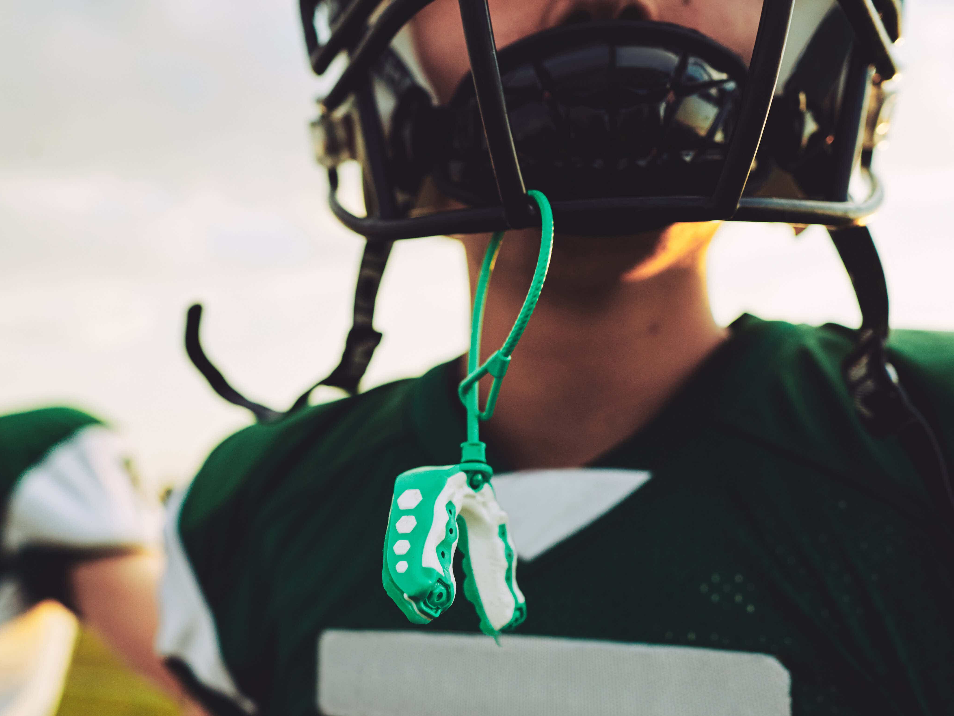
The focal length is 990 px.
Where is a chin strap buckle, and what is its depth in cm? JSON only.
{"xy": [876, 386], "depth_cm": 40.3}
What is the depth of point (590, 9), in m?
0.40
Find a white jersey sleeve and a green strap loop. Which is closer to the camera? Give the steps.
White jersey sleeve: at (81, 498), depth: about 87.2 cm
Green strap loop: at (505, 350), depth: about 33.1 cm
Compare the depths: 33.1 < 87.2
Closer: green strap loop
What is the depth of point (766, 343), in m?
0.46
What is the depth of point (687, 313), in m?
0.46
